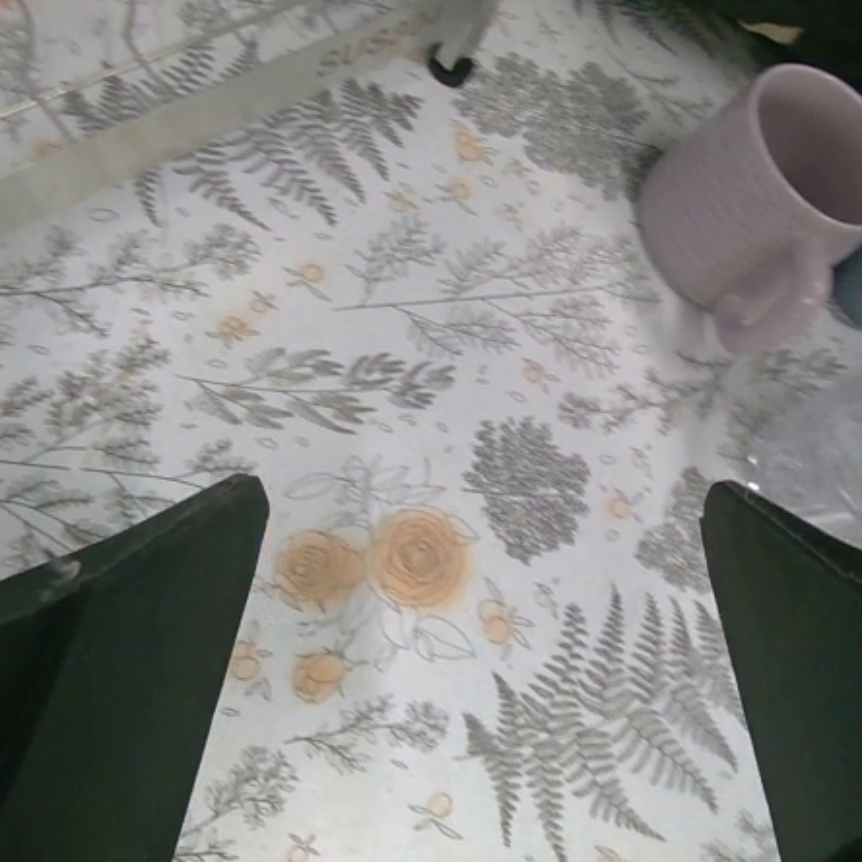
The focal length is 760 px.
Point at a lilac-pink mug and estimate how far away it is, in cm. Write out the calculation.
Pixel: (758, 210)
Edge pixels: (706, 123), (831, 264)
Span in the image = √((831 − 706)² + (264 − 123)²) = 188 px
Actual span ≈ 8.9 cm
Distance from the camera = focal length × actual span / span in the image = 760 × 8.9 / 188 = 36.0 cm
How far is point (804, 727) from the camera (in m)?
0.10
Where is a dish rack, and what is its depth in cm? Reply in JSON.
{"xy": [47, 65], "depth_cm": 30.4}
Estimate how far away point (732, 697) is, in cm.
33.6
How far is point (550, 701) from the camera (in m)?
0.30
